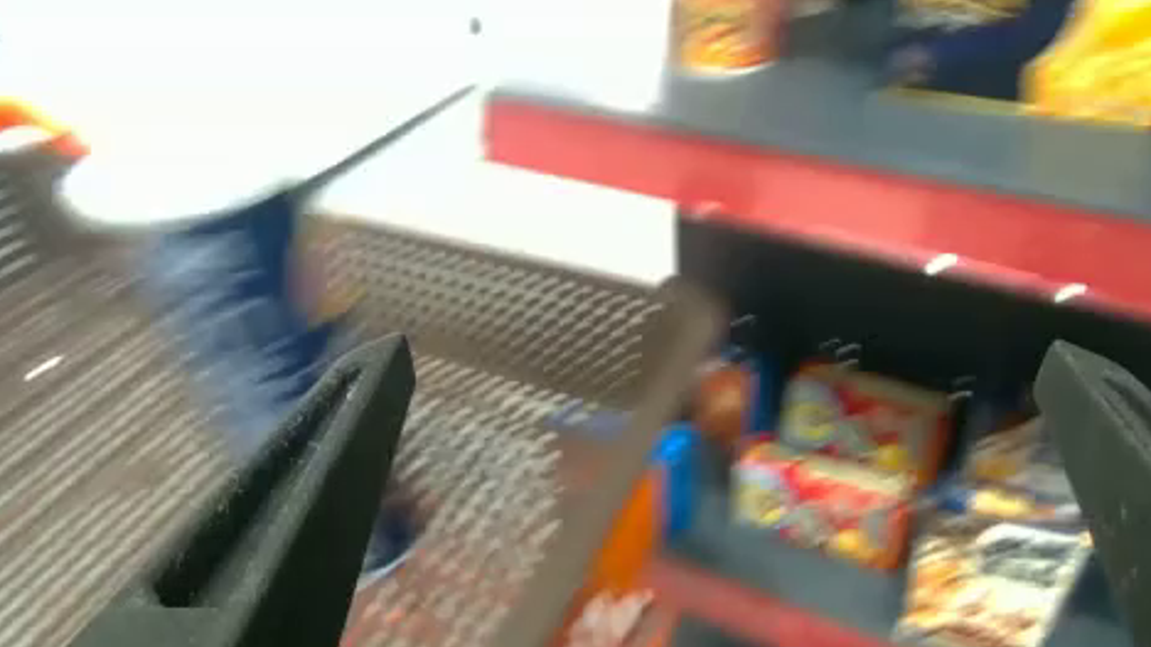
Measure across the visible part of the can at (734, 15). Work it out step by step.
Physical size ≈ 6.8 cm
Edges: (675, 15), (783, 15)
Size in the image = 783 - 675 = 108 px
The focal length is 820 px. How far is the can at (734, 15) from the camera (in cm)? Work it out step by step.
Depth = focal length * physical size / size in the image = 820 * 6.8 / 108 = 51.6 cm
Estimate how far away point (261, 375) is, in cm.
32.9
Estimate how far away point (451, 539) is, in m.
0.449
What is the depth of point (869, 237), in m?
0.442
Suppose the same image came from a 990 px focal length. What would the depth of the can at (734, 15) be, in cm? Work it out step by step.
Depth = focal length * physical size / size in the image = 990 * 6.8 / 108 = 62.3 cm
